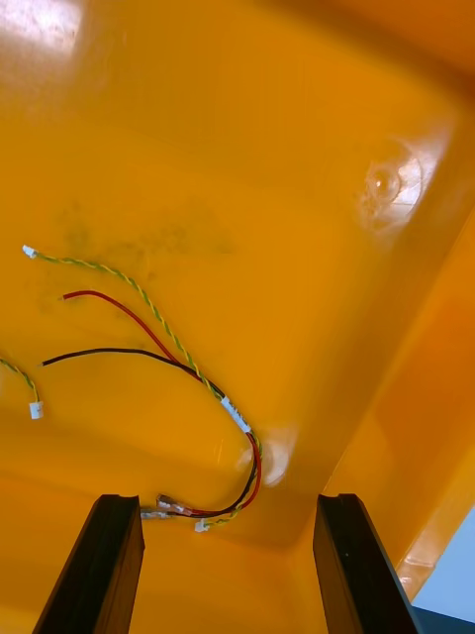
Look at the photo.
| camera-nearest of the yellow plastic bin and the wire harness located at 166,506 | yellow plastic bin |
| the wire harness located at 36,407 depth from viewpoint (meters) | 0.197 |
